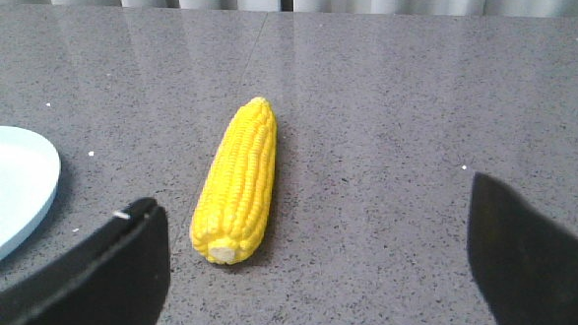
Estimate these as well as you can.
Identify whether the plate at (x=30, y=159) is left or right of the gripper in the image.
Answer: That's left.
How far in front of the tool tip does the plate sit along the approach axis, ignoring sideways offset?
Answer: That'd be 28.0 centimetres.
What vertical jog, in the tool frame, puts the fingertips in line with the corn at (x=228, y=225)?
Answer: For the arm to point straight at the corn at (x=228, y=225), its up/down shift in the gripper's own frame is 12.2 centimetres down.
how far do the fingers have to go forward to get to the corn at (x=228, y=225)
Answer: 17.3 centimetres from the fingertips.
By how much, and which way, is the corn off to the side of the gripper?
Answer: 5.9 centimetres to the left to line up with the corn.
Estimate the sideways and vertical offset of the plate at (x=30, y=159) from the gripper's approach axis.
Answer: Aligning the claw with the plate at (x=30, y=159) in gripper coordinates takes 25.0 centimetres to the left and 13.0 centimetres down.
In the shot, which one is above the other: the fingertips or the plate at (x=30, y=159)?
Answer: In the shot, the plate at (x=30, y=159) is above the fingertips.
